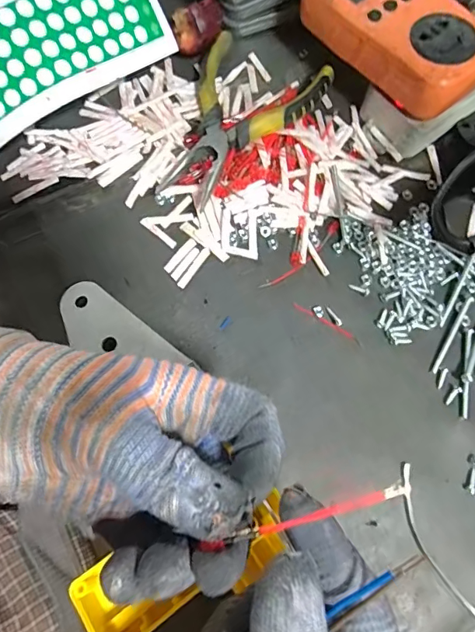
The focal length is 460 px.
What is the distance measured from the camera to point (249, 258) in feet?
1.024

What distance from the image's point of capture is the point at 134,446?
6.15 inches

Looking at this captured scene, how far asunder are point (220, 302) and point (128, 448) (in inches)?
6.29

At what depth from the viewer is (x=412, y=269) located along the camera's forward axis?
308 mm

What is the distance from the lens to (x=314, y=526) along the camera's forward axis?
0.532ft

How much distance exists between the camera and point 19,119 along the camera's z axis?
30.6 centimetres

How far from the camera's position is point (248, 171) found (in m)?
0.320

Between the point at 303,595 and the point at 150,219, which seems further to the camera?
the point at 150,219

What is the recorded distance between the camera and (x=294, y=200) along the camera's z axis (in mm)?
318

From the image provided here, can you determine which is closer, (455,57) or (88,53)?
(455,57)

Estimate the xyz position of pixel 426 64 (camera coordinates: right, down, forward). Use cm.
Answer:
(11.4, -15.1, 27.4)

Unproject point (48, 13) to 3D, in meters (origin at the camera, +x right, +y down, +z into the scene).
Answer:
(-0.123, -0.198, 0.301)

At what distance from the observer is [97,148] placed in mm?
339

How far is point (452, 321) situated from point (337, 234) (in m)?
0.095

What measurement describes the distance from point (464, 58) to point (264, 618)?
313 millimetres

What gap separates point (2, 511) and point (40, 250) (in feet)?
0.578

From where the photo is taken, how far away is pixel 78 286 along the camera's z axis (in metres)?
0.297

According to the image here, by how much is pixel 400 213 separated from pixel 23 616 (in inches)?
13.66

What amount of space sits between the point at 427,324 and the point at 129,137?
251 millimetres

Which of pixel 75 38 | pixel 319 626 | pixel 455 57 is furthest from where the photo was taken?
pixel 75 38

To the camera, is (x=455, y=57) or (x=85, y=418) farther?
(x=455, y=57)

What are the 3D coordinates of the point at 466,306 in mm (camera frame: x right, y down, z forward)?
(151, -6, 300)

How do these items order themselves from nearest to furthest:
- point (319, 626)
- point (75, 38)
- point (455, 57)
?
point (319, 626), point (455, 57), point (75, 38)
